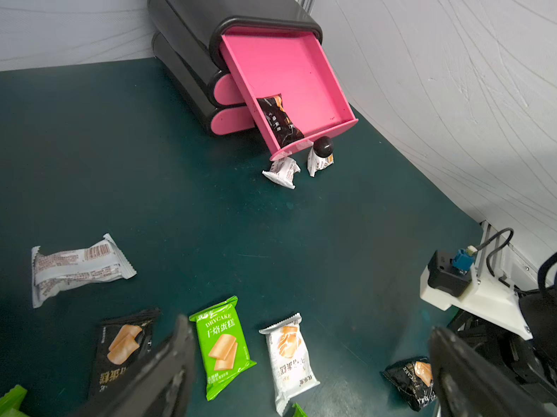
Ignoring left-right and up-down, how far ahead of the fingers along the approach axis is the black packet located at column 108, row 371?
Options: 64 millimetres | 93 millimetres | 134 millimetres | 44 millimetres
64 millimetres
The black packet located at column 108, row 371 sits on which side of the fingers, left or right?
Options: left | right
left
The gripper should point straight at the green packet located at column 225, row 355. How far must it move in each in-plane direction?
Options: 92 millimetres right, then 157 millimetres down | 92 millimetres left, then 157 millimetres up | 92 millimetres right, then 157 millimetres up | 92 millimetres left, then 157 millimetres down
92 millimetres left, then 157 millimetres down
How much farther forward along the gripper's pointing direction is the green packet located at column 225, row 355 than the fingertips?
Options: 47 millimetres | 24 millimetres | 186 millimetres | 94 millimetres
94 millimetres
What vertical offset, in the gripper frame, lies between the black packet located at column 108, row 371 and the gripper's approach axis?
Options: 132 millimetres down | 132 millimetres up
132 millimetres down
